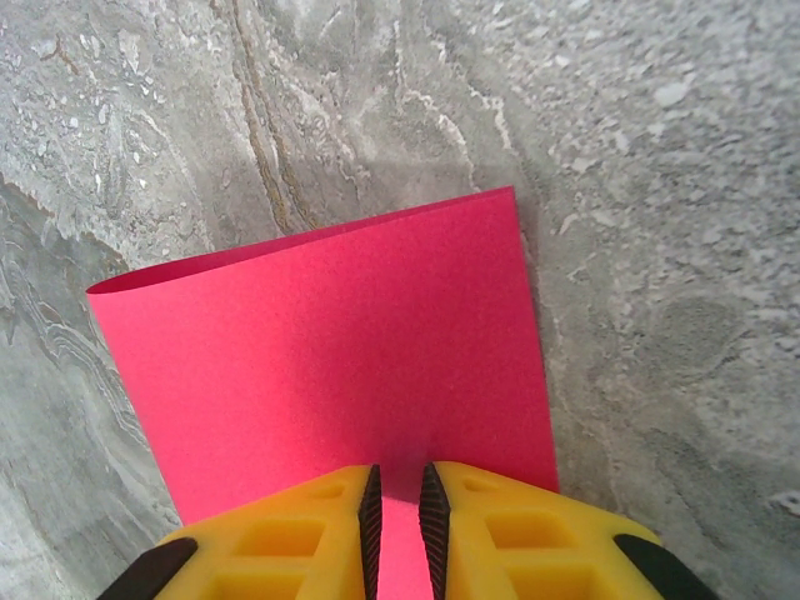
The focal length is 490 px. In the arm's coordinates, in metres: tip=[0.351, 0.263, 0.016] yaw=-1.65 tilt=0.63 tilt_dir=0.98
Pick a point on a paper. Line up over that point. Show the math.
Paper: at (339, 363)
Where the gripper would land: (407, 485)
Error right in the image ≈ -0.008 m
Error up in the image ≈ 0.025 m
Image right, in the arm's axes = (cos(yaw), sin(yaw)) = (cos(-1.65), sin(-1.65)) = (-0.079, -0.997)
Image up, in the arm's axes = (-sin(yaw), cos(yaw)) = (0.997, -0.079)
Move = error right · image right + error up · image up = -0.008 · (-0.079, -0.997) + 0.025 · (0.997, -0.079) = (0.026, 0.006) m
New position = tip + move = (0.351, 0.263) + (0.026, 0.006) = (0.377, 0.269) m
Length of the move = √(0.026² + 0.006²) = 0.027 m
Lined up before moving (within 0.02 m)? 0.027 ≥ 0.02, so no
